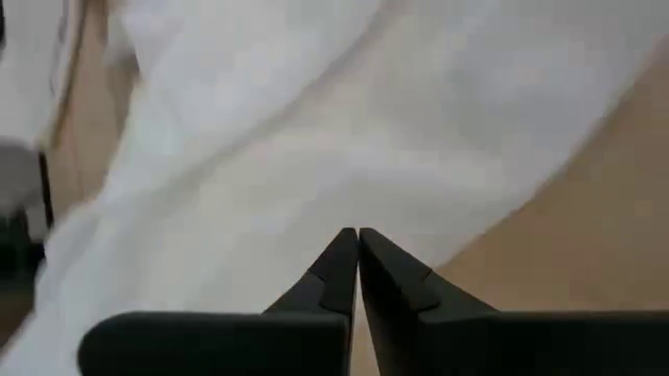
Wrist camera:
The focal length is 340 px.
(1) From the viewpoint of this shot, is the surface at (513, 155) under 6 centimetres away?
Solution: no
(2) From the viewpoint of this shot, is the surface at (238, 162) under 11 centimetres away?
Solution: no
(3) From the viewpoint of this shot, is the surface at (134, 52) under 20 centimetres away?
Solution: no
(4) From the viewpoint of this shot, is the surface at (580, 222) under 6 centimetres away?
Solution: no
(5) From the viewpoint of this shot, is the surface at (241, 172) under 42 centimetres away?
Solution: yes
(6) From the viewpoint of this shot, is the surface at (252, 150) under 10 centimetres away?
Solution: no
